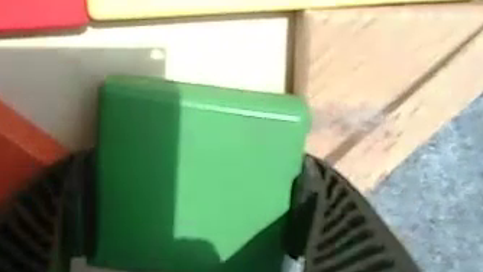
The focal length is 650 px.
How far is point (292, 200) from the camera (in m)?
0.113
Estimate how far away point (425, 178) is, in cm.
13.3
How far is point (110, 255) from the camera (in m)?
0.117
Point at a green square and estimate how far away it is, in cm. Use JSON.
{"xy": [197, 161], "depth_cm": 11.1}
